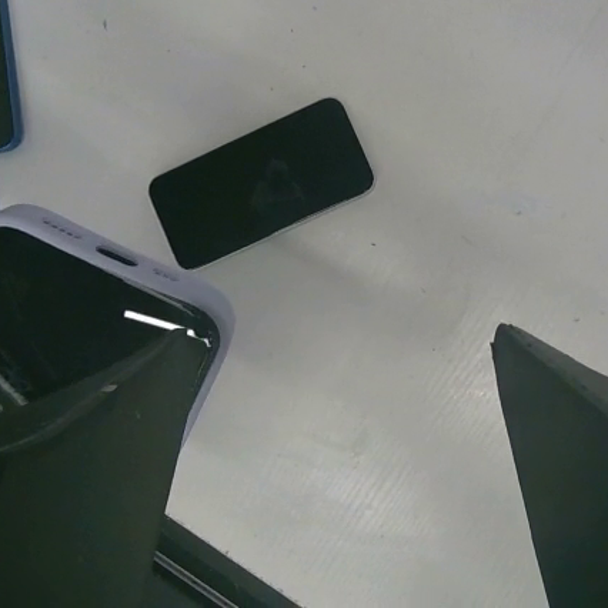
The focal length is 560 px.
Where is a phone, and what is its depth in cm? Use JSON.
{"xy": [297, 166], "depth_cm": 36.9}
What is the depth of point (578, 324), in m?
0.353
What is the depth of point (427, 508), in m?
0.362
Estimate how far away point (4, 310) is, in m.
0.162
